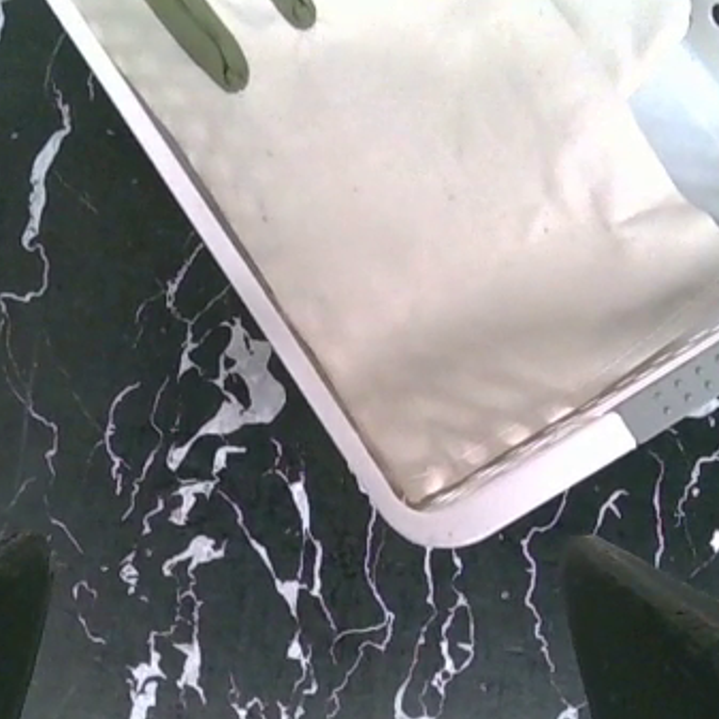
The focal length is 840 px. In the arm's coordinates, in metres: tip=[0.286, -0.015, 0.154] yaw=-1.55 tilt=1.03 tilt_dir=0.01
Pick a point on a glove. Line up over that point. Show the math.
Glove: at (444, 195)
Going straight down, the gripper lands at: (305, 569)
Error right in the image ≈ 0.047 m
Error up in the image ≈ 0.124 m
Image right, in the arm's axes = (cos(yaw), sin(yaw)) = (cos(-1.55), sin(-1.55)) = (0.021, -1.000)
Image up, in the arm's axes = (-sin(yaw), cos(yaw)) = (1.000, 0.021)
Move = error right × image right + error up × image up = 0.047 × (0.021, -1.000) + 0.124 × (1.000, 0.021) = (0.125, -0.044) m
Target = tip + move = (0.286, -0.015) + (0.125, -0.044) = (0.411, -0.059) m
Distance to move = √(0.125² + (-0.044)²) = 0.133 m
Already lined up (within 0.02 m)? 0.133 ≥ 0.02, so no
